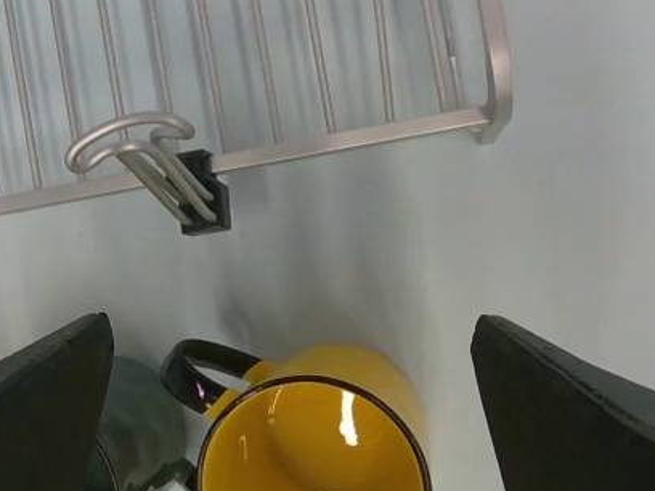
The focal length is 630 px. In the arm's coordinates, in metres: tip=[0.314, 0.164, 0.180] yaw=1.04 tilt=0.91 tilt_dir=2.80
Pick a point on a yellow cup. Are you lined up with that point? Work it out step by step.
Yellow cup: at (312, 477)
Spot straight below the gripper: (374, 291)
Error right in the picture ≈ -0.029 m
Error up in the picture ≈ -0.089 m
Picture right, in the arm's axes = (cos(yaw), sin(yaw)) = (cos(1.04), sin(1.04)) = (0.506, 0.862)
Picture up, in the arm's axes = (-sin(yaw), cos(yaw)) = (-0.862, 0.506)
Move = error right · picture right + error up · picture up = -0.029 · (0.506, 0.862) + (-0.089) · (-0.862, 0.506) = (0.062, -0.070) m
Target = tip + move = (0.314, 0.164) + (0.062, -0.070) = (0.376, 0.094) m
Length of the move = √(0.062² + (-0.070)²) = 0.094 m
Lined up (within 0.02 m)? 0.094 ≥ 0.02, so no
